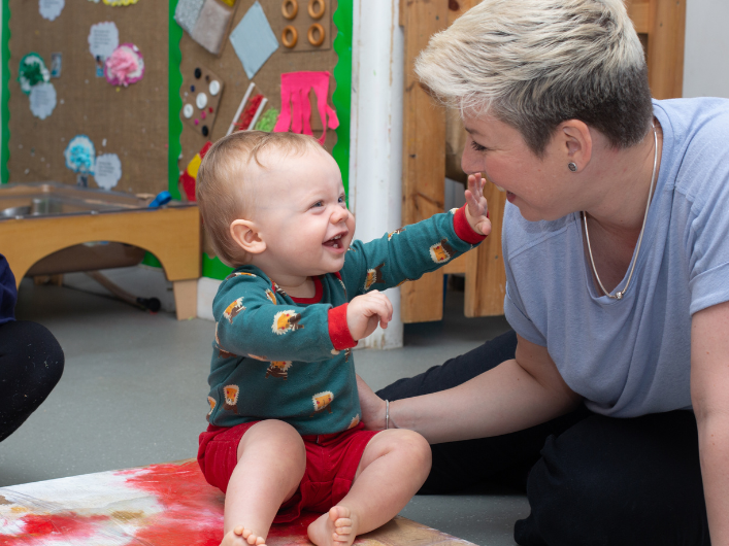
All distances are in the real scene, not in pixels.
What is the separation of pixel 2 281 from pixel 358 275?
58cm

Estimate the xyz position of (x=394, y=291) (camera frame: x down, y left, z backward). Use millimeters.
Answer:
(55, -91, -2627)

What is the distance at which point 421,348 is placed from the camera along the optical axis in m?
2.66

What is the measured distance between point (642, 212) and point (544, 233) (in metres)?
0.15

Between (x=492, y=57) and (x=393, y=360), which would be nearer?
(x=492, y=57)

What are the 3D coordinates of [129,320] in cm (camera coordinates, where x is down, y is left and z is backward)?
(17, 83, -301)

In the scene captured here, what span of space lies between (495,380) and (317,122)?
1464mm

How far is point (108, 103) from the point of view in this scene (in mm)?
3488

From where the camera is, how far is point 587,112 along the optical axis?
3.15ft

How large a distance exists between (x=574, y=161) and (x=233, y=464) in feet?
1.83

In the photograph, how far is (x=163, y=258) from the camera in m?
2.98

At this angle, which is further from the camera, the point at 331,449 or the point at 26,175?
the point at 26,175

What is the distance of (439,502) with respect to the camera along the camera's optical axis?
1.48 metres

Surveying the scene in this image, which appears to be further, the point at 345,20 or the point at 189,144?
the point at 189,144

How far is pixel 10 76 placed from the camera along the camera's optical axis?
3.97 meters

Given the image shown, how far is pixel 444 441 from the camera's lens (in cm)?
138

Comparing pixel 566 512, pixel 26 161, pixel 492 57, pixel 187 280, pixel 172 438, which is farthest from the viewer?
pixel 26 161

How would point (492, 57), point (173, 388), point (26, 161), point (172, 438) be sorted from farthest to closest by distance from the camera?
point (26, 161)
point (173, 388)
point (172, 438)
point (492, 57)

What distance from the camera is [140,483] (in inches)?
48.2

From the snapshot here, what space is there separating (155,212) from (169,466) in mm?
1756

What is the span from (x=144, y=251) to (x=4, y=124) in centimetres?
140

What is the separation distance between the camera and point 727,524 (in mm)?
940

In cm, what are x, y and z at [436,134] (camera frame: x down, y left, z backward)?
(-41, -21, -256)
